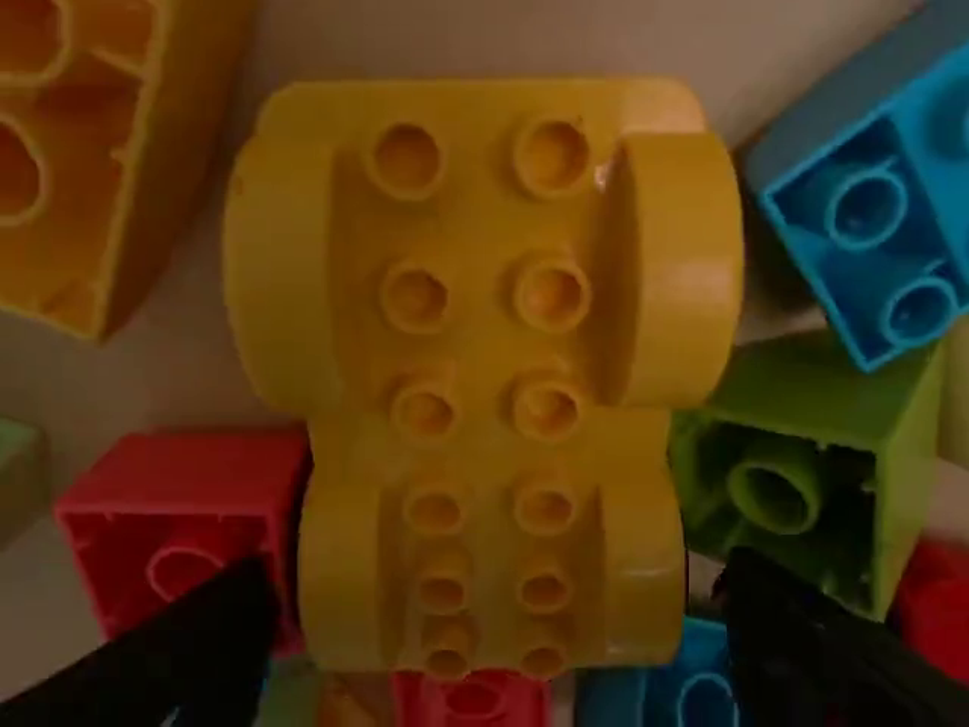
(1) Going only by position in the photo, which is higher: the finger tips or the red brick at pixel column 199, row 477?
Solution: the red brick at pixel column 199, row 477
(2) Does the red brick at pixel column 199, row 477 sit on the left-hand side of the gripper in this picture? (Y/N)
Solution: Y
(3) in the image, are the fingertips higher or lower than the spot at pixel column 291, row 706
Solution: higher
